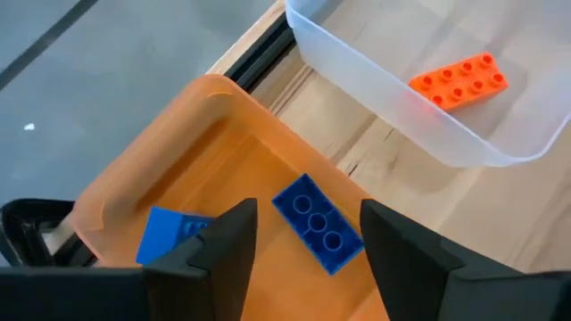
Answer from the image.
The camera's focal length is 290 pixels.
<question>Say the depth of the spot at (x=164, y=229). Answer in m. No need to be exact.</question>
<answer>0.16 meters</answer>
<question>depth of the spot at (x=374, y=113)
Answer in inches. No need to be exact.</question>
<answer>9 inches</answer>
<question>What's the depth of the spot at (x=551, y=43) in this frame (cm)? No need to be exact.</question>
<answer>24 centimeters</answer>
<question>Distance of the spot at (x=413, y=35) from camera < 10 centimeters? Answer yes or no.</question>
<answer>no</answer>
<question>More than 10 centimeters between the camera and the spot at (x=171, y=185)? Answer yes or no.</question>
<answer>yes</answer>
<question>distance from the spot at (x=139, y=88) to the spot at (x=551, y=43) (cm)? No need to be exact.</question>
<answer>130 centimeters</answer>
